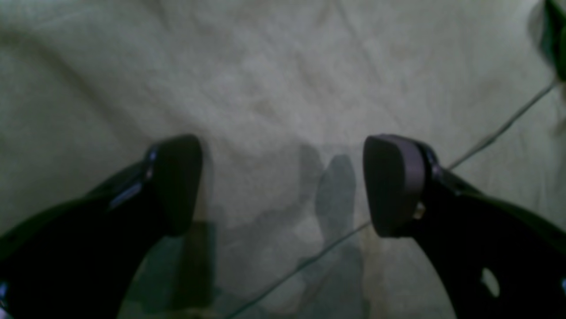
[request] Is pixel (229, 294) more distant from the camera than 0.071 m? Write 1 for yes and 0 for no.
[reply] 1
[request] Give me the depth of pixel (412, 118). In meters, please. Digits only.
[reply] 0.141
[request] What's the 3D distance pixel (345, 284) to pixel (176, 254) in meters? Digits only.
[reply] 0.090
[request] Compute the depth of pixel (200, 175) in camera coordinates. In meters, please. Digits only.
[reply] 0.112
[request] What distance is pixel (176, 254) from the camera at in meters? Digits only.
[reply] 0.112
